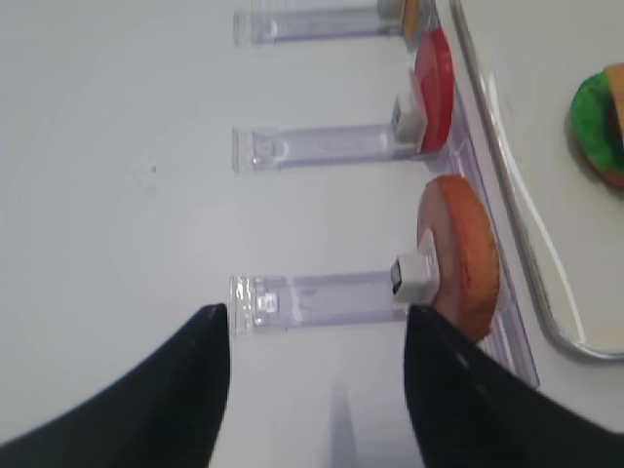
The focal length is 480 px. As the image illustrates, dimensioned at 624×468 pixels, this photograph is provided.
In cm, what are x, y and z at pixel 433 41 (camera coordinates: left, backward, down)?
(-8.4, -33.3, -11.8)

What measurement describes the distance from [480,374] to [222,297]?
0.264m

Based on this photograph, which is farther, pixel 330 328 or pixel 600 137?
pixel 600 137

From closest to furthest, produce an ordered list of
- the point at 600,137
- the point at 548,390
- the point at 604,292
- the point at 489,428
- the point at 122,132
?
the point at 489,428
the point at 548,390
the point at 604,292
the point at 600,137
the point at 122,132

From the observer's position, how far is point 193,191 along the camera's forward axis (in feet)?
1.219

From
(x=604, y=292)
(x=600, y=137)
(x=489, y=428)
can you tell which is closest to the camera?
(x=489, y=428)

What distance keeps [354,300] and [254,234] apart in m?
0.088

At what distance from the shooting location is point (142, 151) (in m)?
0.391

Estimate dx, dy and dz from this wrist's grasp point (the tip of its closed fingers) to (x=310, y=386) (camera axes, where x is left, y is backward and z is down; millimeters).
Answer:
(3, -179, 81)

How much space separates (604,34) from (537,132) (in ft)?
0.419

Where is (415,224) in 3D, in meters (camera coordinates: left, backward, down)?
(-0.075, -0.350, 0.009)

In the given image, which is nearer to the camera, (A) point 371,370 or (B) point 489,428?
(B) point 489,428

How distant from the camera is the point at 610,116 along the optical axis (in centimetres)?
35.6

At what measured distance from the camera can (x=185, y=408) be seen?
0.085 metres

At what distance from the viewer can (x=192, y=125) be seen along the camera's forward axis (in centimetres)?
40.2

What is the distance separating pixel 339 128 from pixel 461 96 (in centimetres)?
10.5

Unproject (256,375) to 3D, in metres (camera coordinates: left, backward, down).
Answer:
(0.036, -0.305, 0.104)

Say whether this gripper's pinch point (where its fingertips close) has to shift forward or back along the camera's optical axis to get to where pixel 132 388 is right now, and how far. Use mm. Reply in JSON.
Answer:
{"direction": "back", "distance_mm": 43}

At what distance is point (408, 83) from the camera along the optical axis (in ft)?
1.352

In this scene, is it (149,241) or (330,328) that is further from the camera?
(149,241)

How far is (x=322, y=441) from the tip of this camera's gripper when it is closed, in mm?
196

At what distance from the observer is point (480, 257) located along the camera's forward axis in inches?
9.14

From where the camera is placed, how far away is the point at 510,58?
0.420 m

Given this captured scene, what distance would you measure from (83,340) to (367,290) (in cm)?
19.2

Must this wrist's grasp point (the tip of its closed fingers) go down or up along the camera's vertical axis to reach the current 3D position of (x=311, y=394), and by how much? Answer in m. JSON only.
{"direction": "down", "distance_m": 0.085}

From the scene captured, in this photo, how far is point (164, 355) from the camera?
90 millimetres

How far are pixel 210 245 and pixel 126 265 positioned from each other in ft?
0.198
